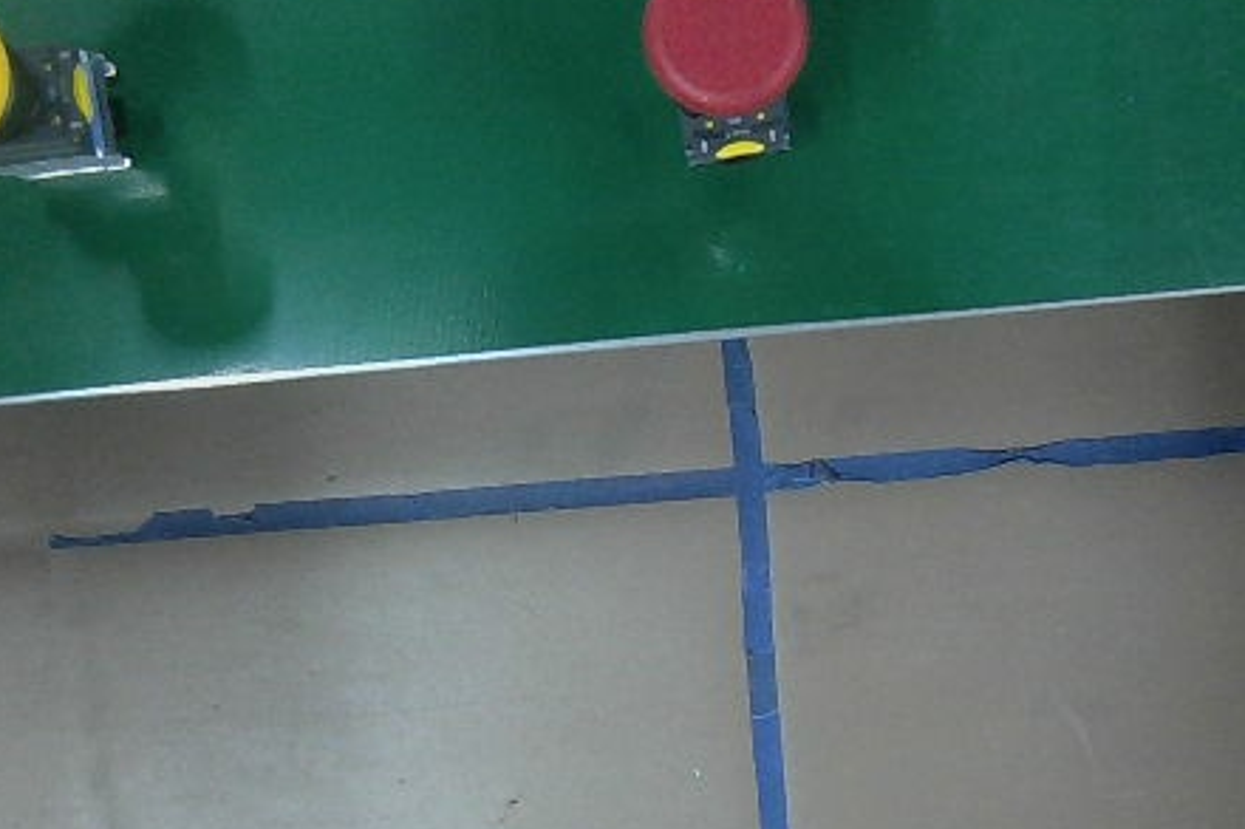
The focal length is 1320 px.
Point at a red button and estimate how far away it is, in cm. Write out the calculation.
Location: (722, 15)
Endpoints: (643, 29), (807, 29)
Size in pixels = 807 - 643 = 164 px
Actual size ≈ 4.0 cm
Distance = focal length · actual size / size in pixels = 1320 · 4.0 / 164 = 32.2 cm
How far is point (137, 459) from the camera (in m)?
0.465
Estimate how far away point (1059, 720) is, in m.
0.472
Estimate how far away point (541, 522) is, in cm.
46.6
